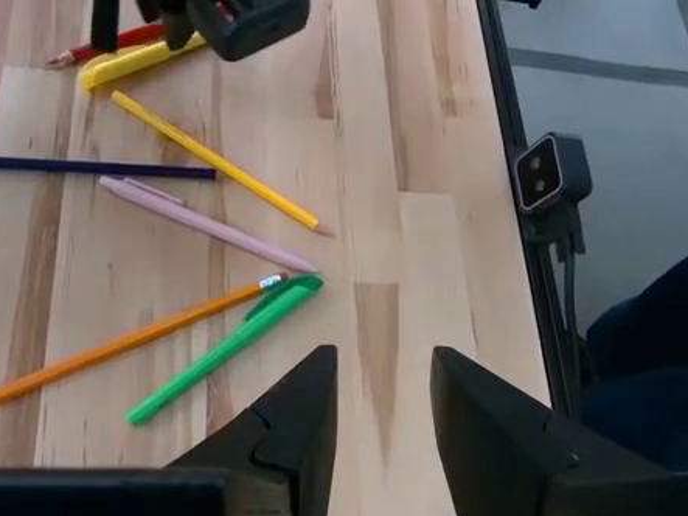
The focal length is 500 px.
If every pixel's x is replaced by the image width minus x, which side of the green pen at (292,292) does the orange pencil at (52,373) land on, right or left?
a. left
b. right
Answer: b. right
Pushing the green pen at (292,292) away from the orange pencil at (52,373): right or left, camera view?
a. left
b. right
Answer: b. right
For someone standing behind the camera and looking the same way, is the yellow pencil at (120,98) to their left or right?
a. right
b. left
Answer: b. left
If the photo were read like a map with north at the top, which of the yellow pencil at (120,98) or the orange pencil at (52,373) would be further north?
a. the orange pencil
b. the yellow pencil
Answer: b. the yellow pencil
